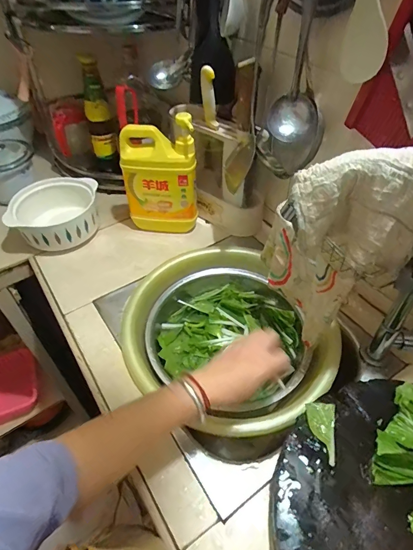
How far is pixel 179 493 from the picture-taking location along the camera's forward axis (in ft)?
1.485

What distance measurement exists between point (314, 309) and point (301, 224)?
0.581 ft

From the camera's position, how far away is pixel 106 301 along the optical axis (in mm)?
672

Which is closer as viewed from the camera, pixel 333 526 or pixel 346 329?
pixel 333 526

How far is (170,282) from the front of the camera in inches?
28.05

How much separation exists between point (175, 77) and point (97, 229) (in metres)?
0.361

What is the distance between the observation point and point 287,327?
2.281ft

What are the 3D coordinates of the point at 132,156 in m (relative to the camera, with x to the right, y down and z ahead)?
(-0.143, -0.228, 0.673)

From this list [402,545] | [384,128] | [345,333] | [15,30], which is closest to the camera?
[402,545]

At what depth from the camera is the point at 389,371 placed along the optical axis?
560 millimetres

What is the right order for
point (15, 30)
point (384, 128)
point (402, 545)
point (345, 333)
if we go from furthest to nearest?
point (15, 30) > point (345, 333) > point (384, 128) > point (402, 545)

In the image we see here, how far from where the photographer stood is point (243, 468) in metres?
0.471

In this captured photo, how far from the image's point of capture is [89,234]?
0.764m

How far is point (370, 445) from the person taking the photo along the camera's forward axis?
0.446 m

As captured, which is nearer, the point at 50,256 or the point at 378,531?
the point at 378,531

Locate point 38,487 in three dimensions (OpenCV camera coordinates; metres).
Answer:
(-0.140, 0.178, 0.293)

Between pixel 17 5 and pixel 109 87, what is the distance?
0.221m

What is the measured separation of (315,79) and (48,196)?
61.5 cm

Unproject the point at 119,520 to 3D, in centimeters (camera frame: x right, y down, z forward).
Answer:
(-10.4, 29.3, 41.9)

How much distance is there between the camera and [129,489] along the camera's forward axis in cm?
43.8

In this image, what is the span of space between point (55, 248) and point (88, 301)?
6.26 inches

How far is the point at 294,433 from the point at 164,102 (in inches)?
27.29

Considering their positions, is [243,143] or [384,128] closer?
[384,128]
